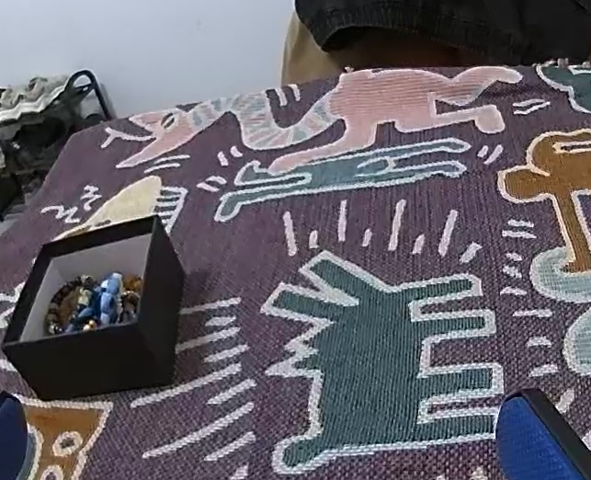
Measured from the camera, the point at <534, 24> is 65.2 centimetres away.
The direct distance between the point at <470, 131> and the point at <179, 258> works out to 29.5 centimetres.
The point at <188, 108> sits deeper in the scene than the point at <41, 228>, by 10.9 centimetres.
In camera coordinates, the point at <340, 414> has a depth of 31.1 centimetres.
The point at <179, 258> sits 43.7 centimetres from the camera.
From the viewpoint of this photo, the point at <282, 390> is 33.3 centimetres away.
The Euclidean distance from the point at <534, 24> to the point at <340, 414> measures 58.3 centimetres.
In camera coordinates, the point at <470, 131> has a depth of 51.9 centimetres.
